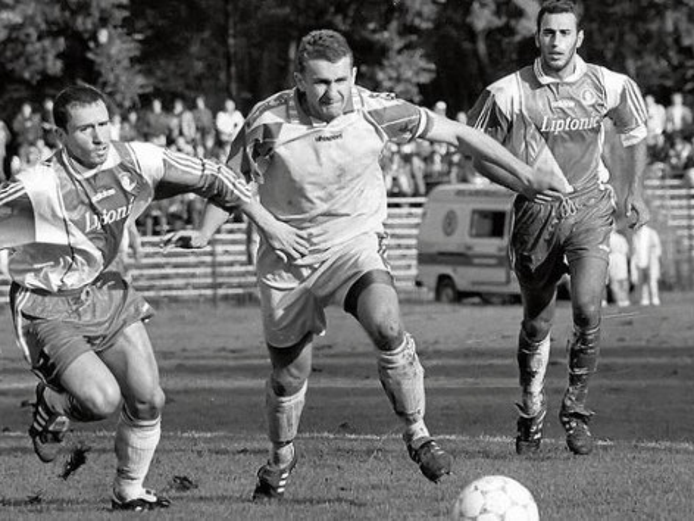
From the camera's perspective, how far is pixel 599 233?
10.8 meters

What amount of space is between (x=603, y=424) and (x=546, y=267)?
98.7 inches

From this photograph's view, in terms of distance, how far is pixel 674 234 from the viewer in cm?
4129

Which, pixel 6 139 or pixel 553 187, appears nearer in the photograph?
pixel 553 187

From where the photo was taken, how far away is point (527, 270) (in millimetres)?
10927

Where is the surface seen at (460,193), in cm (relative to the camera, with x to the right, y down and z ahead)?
(220, -129, 3765)

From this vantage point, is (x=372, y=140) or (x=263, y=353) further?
(x=263, y=353)

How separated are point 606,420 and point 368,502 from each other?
504cm

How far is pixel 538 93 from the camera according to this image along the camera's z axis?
35.3 feet

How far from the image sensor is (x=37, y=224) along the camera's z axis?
851 cm

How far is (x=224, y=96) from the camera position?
48.9m

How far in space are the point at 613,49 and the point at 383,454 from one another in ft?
116

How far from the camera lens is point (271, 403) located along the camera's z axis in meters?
9.26

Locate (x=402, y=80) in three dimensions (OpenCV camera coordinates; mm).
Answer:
(1274, -4162, 44996)

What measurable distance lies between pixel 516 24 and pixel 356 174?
115 ft

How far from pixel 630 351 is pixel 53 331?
14.2 meters

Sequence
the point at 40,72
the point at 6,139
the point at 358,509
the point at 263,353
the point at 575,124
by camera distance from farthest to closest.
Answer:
the point at 40,72 > the point at 6,139 > the point at 263,353 > the point at 575,124 > the point at 358,509

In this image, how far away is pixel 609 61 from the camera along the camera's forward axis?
45.1m

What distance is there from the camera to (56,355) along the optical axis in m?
8.49

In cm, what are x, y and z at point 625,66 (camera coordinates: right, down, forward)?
(651, -451, 4545)

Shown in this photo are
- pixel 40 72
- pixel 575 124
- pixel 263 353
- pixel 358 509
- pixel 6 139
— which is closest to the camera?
pixel 358 509

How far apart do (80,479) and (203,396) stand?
6.77m

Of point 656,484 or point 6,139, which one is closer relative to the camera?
point 656,484
